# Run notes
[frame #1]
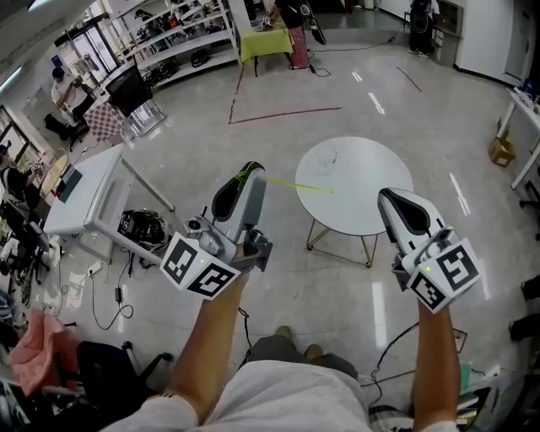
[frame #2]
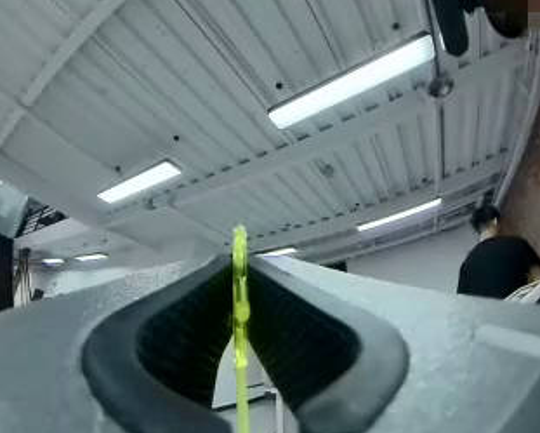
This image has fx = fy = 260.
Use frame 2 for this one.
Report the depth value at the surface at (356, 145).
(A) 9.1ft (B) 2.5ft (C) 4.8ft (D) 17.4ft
A

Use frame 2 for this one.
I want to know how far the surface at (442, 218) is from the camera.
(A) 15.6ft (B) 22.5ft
A

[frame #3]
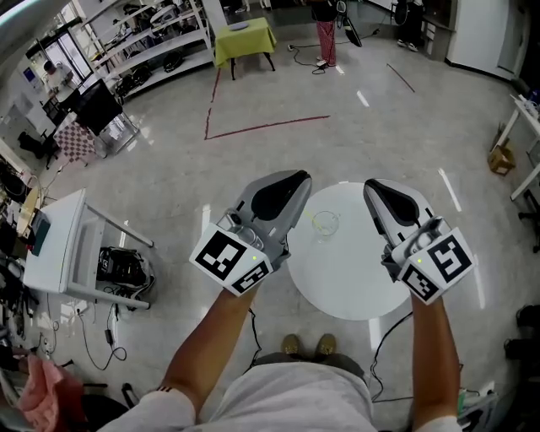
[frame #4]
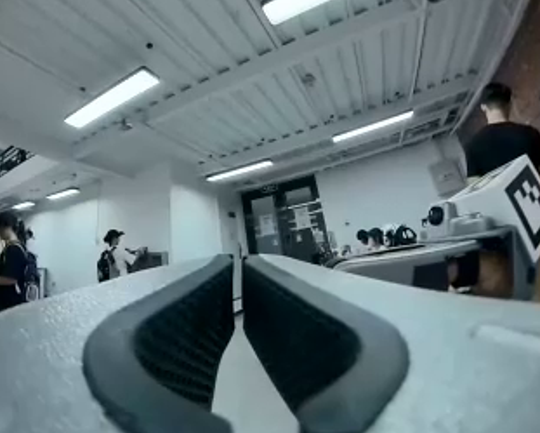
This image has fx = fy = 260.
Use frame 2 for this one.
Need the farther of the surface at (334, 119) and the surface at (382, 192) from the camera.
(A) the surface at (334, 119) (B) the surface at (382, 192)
B

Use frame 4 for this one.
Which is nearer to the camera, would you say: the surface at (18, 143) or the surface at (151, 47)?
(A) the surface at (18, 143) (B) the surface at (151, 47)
B

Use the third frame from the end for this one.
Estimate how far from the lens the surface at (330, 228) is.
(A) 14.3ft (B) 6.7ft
A

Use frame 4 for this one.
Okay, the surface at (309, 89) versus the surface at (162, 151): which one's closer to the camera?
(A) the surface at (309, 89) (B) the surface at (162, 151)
A

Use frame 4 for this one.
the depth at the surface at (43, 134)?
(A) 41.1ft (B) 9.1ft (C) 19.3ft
B

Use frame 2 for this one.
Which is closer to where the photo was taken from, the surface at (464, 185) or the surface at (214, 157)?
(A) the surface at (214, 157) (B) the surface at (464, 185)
A

